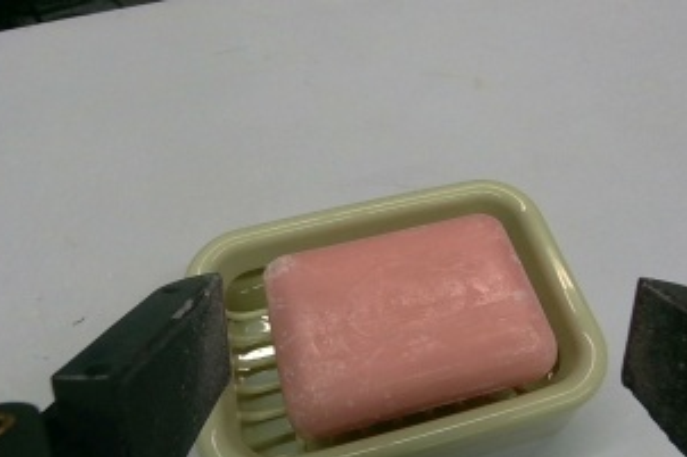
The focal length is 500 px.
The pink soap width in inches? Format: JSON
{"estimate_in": 2.0}
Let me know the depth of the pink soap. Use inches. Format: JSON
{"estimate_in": 5.3}
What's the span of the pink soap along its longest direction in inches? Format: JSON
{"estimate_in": 2.9}
